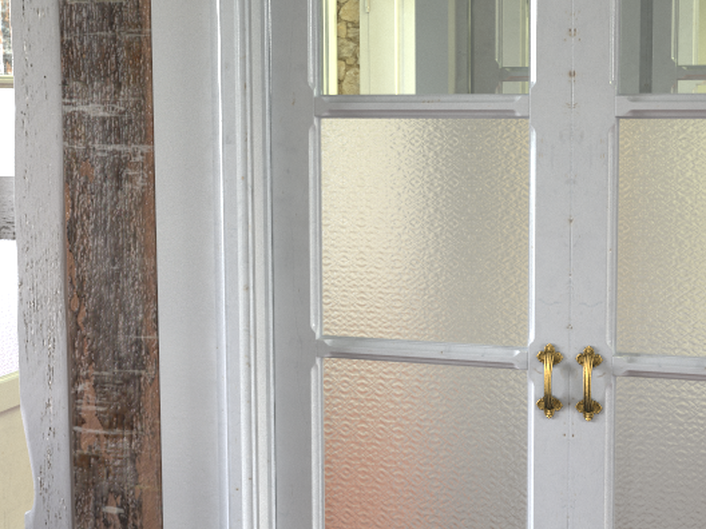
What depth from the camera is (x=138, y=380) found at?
2.13 metres

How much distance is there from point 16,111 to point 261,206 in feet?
1.70

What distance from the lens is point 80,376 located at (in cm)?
217

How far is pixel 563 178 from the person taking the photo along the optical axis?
1.86 metres

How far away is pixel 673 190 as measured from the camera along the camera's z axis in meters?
1.81

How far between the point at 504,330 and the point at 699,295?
12.7 inches

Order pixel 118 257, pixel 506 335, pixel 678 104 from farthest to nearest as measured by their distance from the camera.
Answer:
pixel 118 257 → pixel 506 335 → pixel 678 104

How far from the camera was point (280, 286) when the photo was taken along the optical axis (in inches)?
81.0

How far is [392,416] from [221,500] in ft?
1.10

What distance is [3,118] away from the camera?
139 inches

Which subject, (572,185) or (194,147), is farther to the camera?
(194,147)

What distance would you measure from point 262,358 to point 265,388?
5 cm

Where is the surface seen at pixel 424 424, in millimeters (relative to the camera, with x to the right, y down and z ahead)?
(122, 269, 2011)

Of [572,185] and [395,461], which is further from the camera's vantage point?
[395,461]

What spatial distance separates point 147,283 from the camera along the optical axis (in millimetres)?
2097

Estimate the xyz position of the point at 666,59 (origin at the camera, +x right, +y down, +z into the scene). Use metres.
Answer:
(0.48, -0.32, 1.79)

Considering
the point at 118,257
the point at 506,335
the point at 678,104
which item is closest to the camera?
the point at 678,104

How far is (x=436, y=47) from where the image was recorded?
1.92 m

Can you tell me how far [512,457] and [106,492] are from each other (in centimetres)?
74

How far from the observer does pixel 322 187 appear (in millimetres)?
2022

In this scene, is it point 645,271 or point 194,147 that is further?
point 194,147

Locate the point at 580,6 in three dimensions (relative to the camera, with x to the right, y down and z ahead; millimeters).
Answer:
(355, -404, 1811)

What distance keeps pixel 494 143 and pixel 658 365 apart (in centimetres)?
44
